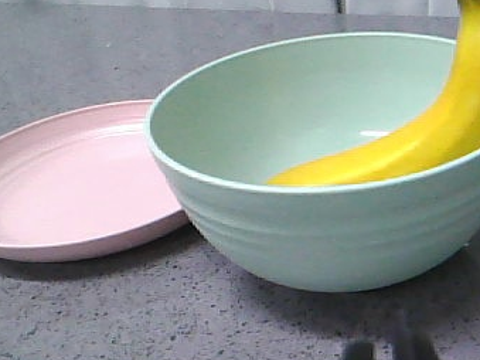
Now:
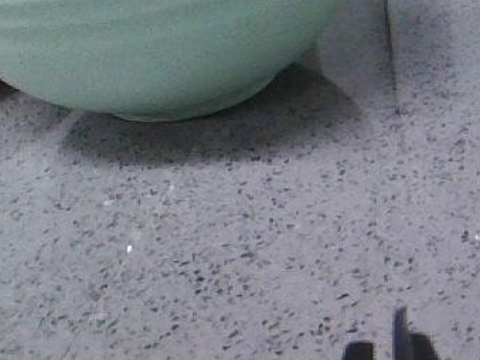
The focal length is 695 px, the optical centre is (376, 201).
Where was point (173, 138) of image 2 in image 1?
[340, 309]
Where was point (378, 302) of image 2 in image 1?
out of view
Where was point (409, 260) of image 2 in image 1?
out of view
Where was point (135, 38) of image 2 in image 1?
[336, 258]
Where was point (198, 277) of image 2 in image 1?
out of view
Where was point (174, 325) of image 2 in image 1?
out of view
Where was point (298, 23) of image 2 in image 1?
[455, 242]
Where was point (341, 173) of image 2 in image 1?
out of view
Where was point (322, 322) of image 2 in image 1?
out of view
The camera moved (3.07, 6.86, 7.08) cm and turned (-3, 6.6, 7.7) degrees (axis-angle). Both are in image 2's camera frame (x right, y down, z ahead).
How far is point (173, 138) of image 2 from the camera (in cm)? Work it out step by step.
Match in image 1: (340, 309)
Lens distortion: small
With the camera's turn undone = (340, 309) rotated by (3, -6.6, -7.7) degrees = (272, 282)
Disparity in y = 282 − 138 = 144 px
Pixels from centre = 282 − 201 = 81 px
Depth = (focal length × move down − pixels from centre × move ahead) / disparity = (695 × 6.86 − 81 × 7.08) / 144 = (4767.7 − 573.48) / 144 = 4194.22 / 144 = 29.1 cm
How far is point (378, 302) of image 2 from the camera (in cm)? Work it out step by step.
Match in image 1: out of view, so can't triangulate
Depth ≈ 19.8 cm
